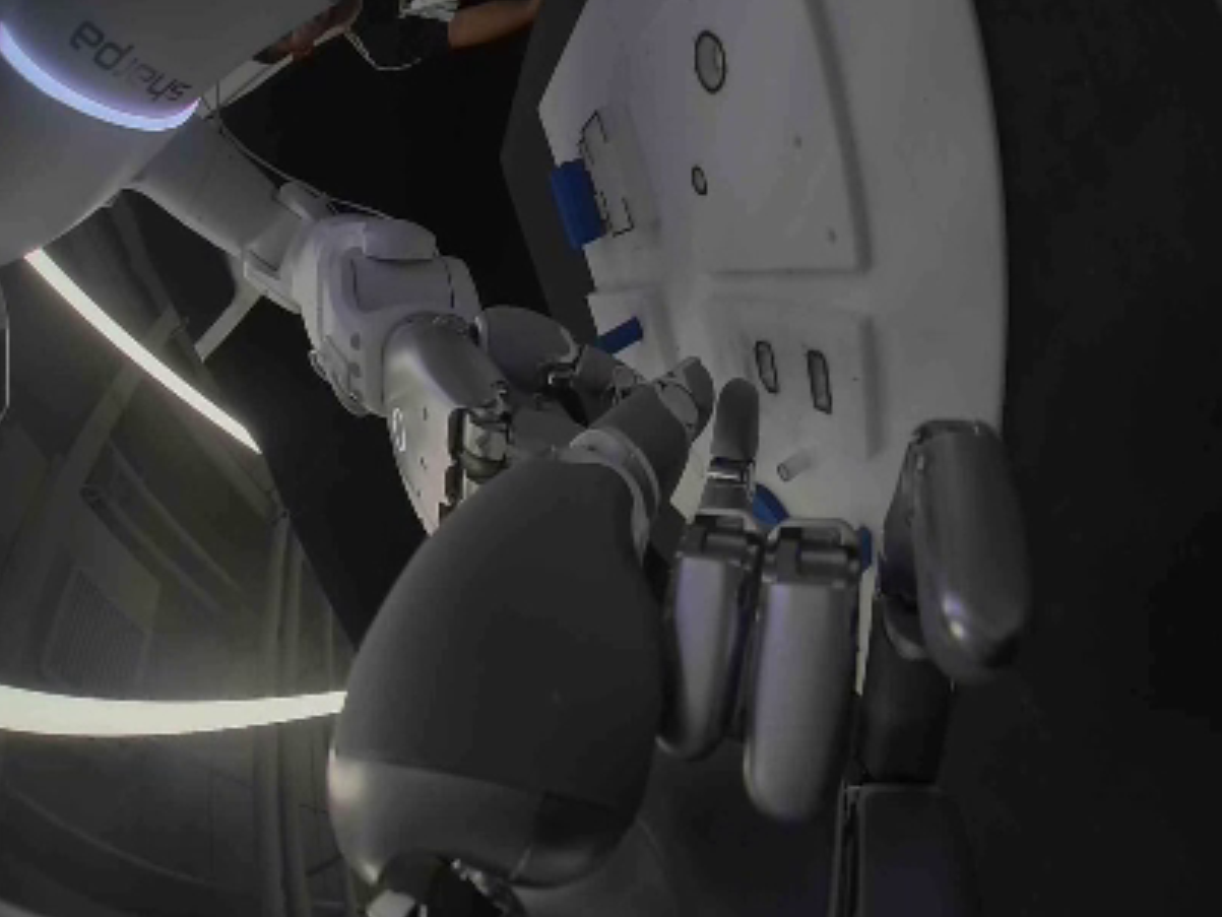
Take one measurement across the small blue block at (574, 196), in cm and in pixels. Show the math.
Real size ≈ 5.8 cm
Endpoints: (564, 163), (589, 241)
Apparent size = √((589 − 564)² + (241 − 163)²) = 82 px
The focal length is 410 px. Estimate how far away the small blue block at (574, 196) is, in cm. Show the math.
Depth = focal length × real size / apparent size = 410 × 5.8 / 82 = 29.0 cm
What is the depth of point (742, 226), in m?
0.171
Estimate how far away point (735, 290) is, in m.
0.208
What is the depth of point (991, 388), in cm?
9.9
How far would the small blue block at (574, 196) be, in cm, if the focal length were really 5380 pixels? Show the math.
Depth = focal length × real size / apparent size = 5380 × 5.8 / 82 = 380.5 cm
